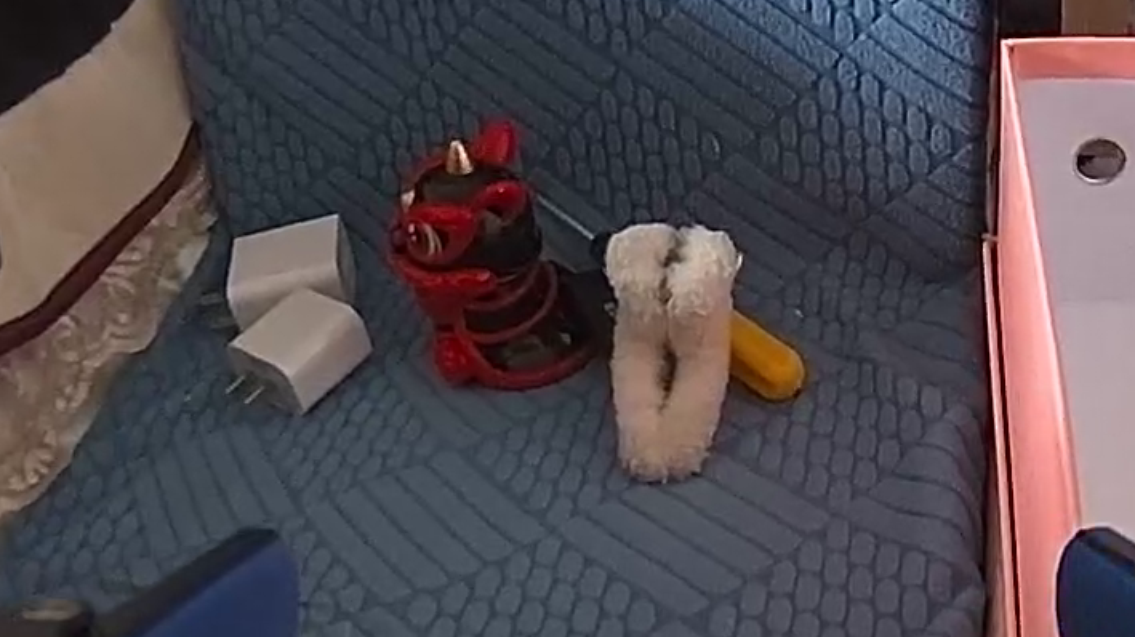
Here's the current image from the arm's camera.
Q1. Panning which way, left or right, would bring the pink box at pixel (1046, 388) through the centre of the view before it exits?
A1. right

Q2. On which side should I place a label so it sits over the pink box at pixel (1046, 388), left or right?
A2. right

